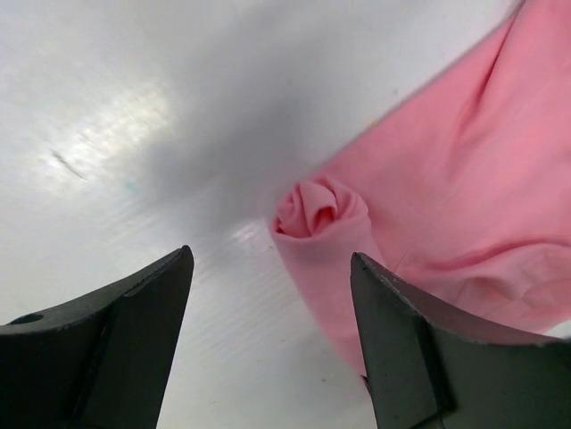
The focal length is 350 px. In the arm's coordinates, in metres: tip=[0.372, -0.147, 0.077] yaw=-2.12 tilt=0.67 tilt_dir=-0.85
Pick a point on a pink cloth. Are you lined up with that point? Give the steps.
Pink cloth: pixel (451, 192)
Where the gripper would land if lowered straight down: (250, 220)
Offset right in the picture ≈ 0.134 m
Offset up in the picture ≈ 0.014 m
Picture right, in the arm's axes = (cos(yaw), sin(yaw)) = (cos(-2.12), sin(-2.12)) = (-0.522, -0.853)
Picture up, in the arm's axes = (-sin(yaw), cos(yaw)) = (0.853, -0.522)
Move = offset right × picture right + offset up × picture up = 0.134 × (-0.522, -0.853) + 0.014 × (0.853, -0.522) = (-0.058, -0.122) m
New position = tip + move = (0.372, -0.147) + (-0.058, -0.122) = (0.314, -0.269) m
Length of the move = √((-0.058)² + (-0.122)²) = 0.135 m
Lined up (within 0.02 m)? 0.135 ≥ 0.02, so no
